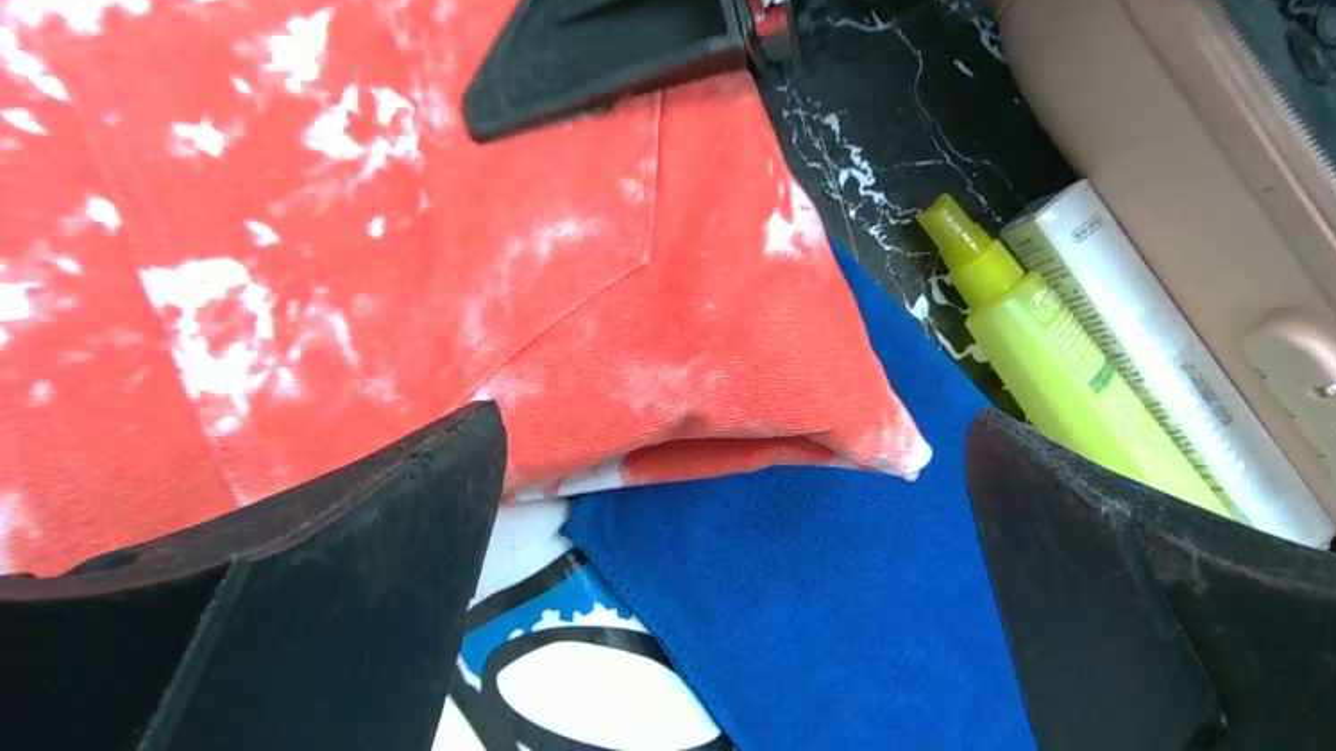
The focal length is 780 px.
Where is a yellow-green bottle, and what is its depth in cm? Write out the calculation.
Location: (1066, 385)
Edges: (1022, 407), (1097, 346)
Size in pixels = √((1097 − 1022)² + (407 − 346)²) = 97 px
True size ≈ 3.4 cm
Depth = focal length × true size / size in pixels = 780 × 3.4 / 97 = 27.3 cm
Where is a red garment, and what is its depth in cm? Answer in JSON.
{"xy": [297, 269], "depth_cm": 21.0}
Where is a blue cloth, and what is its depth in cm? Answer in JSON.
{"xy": [798, 573], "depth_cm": 25.7}
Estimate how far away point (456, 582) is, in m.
0.125
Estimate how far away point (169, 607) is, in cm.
6.3
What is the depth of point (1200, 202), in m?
0.248
